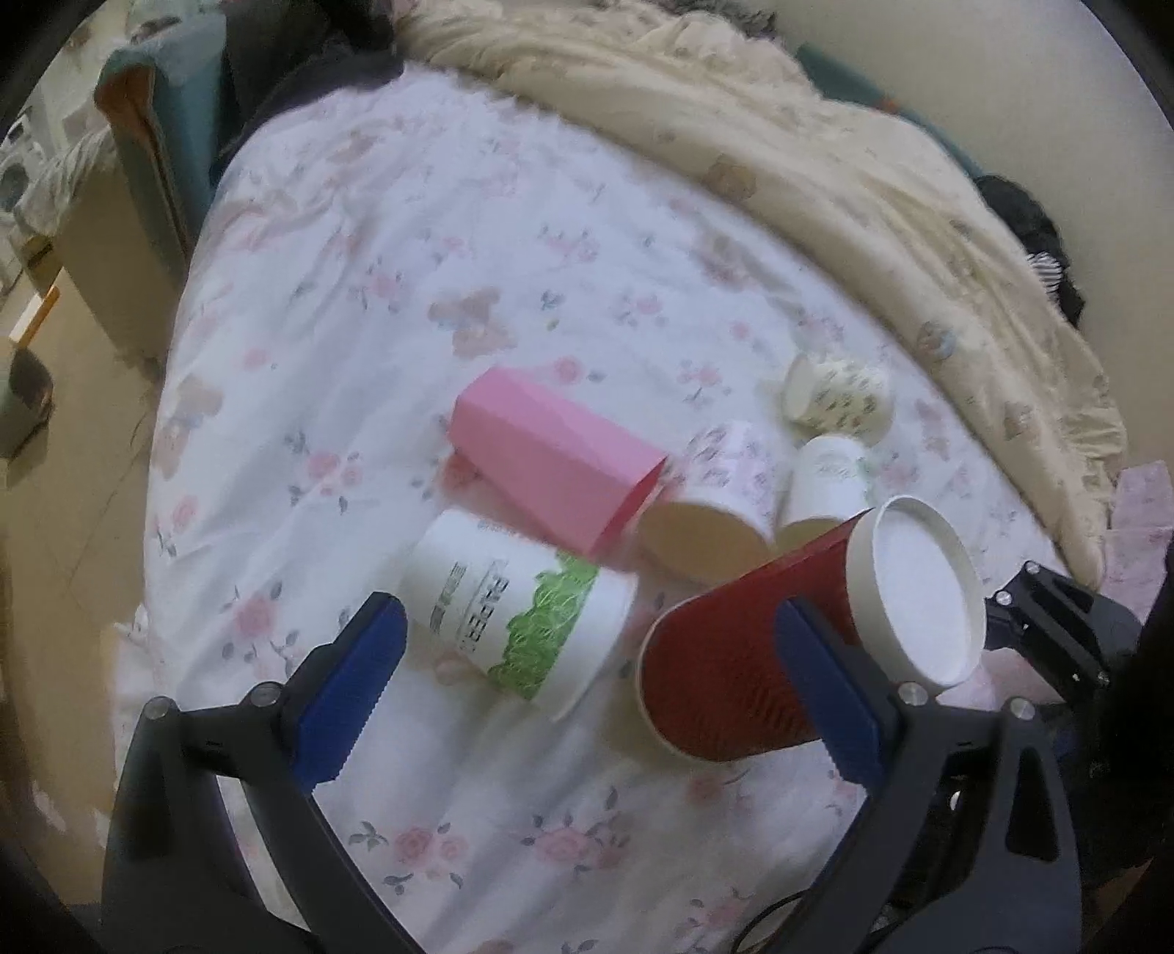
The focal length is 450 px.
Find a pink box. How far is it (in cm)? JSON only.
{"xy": [572, 468], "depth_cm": 18.8}
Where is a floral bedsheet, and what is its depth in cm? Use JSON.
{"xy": [409, 236], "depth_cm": 29.4}
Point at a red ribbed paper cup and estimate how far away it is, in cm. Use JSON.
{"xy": [719, 697], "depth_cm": 14.0}
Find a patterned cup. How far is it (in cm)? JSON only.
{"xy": [536, 614], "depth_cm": 15.4}
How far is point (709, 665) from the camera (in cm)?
14.6
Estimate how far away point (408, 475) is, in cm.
22.6
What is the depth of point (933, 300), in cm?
36.2
